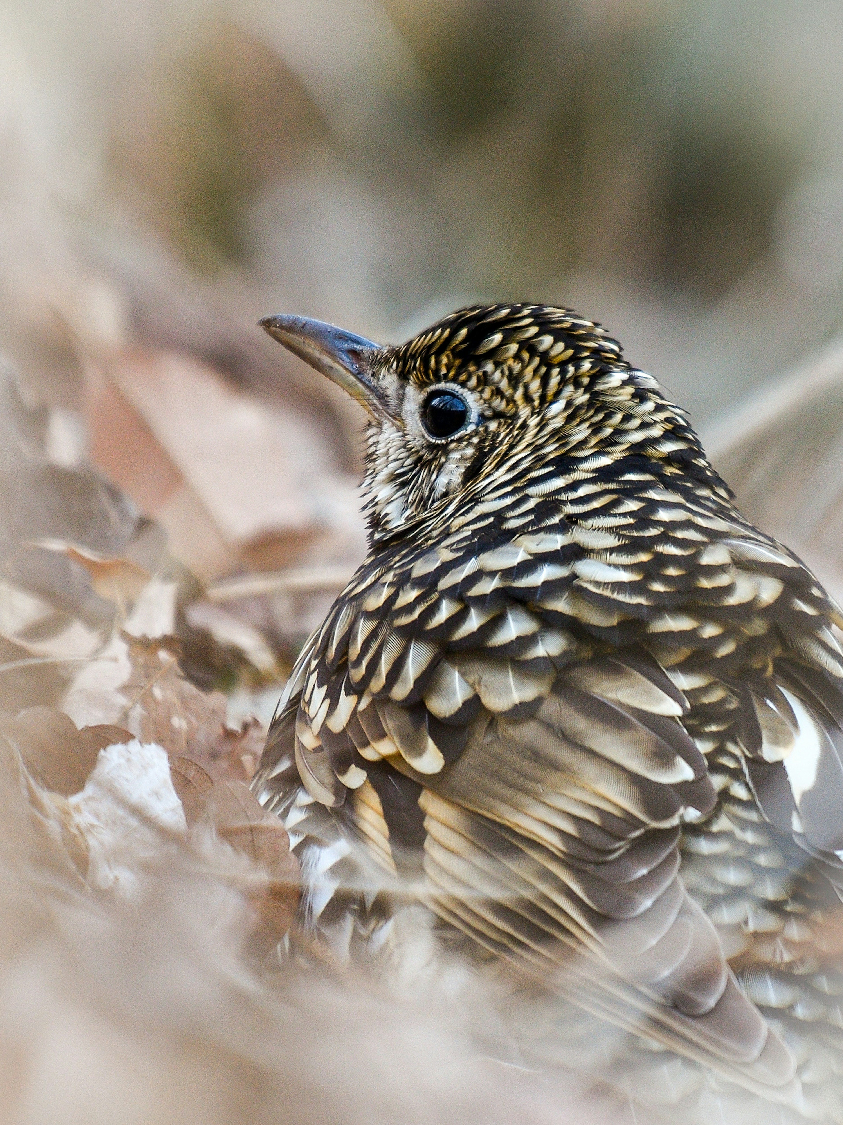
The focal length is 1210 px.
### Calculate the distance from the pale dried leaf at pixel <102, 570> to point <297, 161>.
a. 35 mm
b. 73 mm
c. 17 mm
b

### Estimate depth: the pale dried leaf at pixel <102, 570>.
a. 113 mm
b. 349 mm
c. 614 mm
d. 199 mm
d

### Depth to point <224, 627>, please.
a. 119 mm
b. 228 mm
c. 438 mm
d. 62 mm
b

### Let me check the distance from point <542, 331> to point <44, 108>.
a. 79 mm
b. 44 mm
a

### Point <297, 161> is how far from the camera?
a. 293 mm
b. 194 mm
b

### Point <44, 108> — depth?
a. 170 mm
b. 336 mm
a

